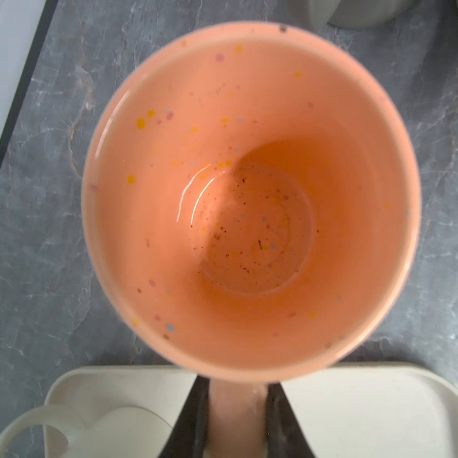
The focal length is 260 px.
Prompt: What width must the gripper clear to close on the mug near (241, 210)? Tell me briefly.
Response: About 3.4 inches across.

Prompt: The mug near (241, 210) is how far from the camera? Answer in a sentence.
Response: It's about 4.9 inches away.

